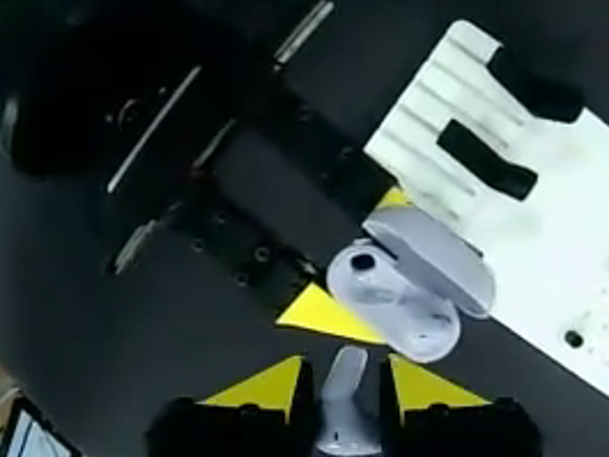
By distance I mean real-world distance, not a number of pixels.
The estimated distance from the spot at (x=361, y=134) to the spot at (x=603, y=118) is 17.8 centimeters.
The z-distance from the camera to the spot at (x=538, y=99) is 27.5 centimeters.
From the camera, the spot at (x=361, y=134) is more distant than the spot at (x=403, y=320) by 17.2 centimeters.
